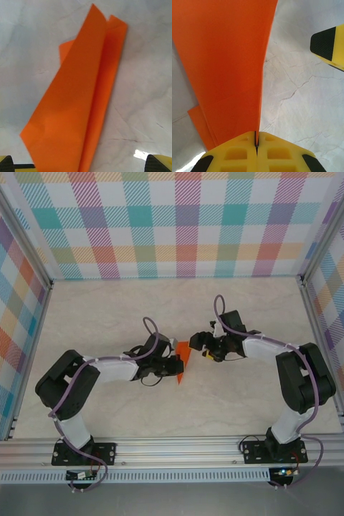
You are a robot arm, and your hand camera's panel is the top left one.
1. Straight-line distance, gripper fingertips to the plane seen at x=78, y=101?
I estimate 4.6 cm.
